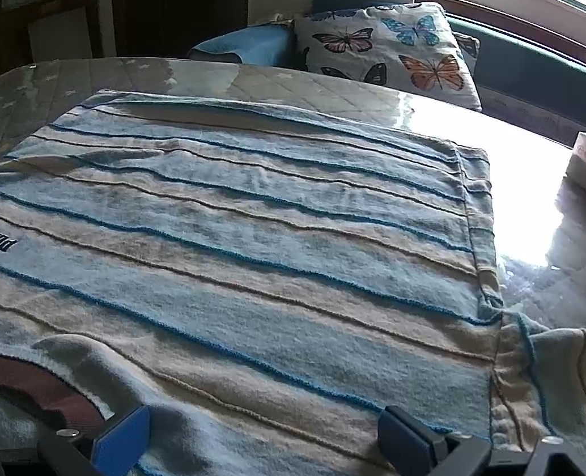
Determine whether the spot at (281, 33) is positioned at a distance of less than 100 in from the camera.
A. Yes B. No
A
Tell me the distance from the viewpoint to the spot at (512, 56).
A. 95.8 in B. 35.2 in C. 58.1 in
C
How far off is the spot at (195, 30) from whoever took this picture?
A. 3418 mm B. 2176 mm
B
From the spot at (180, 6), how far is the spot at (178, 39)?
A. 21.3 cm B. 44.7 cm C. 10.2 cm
A
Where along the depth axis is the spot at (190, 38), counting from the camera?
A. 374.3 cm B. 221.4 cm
B
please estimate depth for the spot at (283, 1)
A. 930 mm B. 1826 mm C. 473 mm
B
